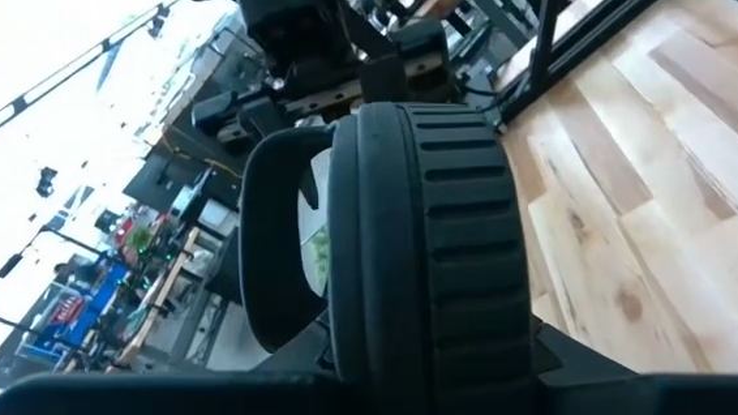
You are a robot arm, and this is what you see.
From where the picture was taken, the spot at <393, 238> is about 0.07m away.
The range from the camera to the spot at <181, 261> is 3.76m.
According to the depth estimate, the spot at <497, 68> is 0.82m from the camera.
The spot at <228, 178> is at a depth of 4.67m.
